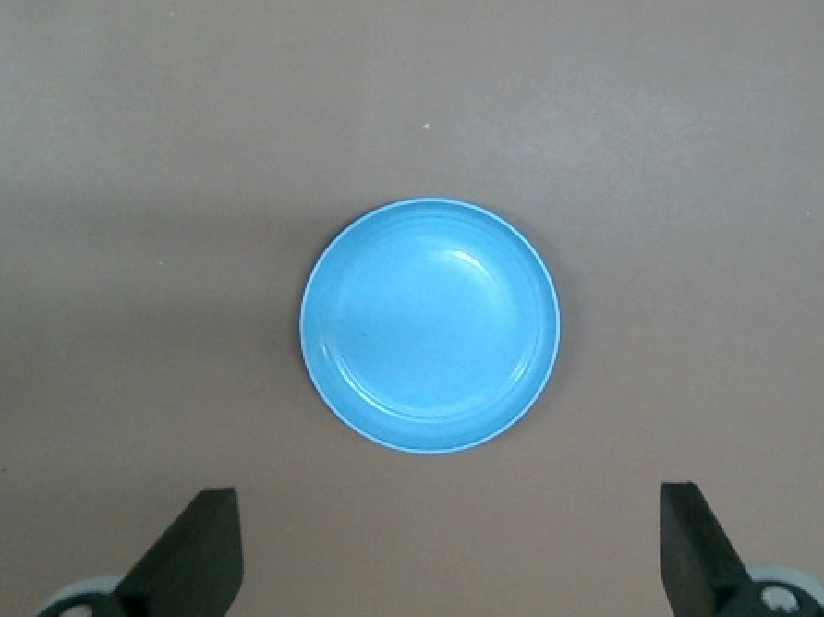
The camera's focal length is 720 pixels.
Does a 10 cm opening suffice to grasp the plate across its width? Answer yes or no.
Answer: No.
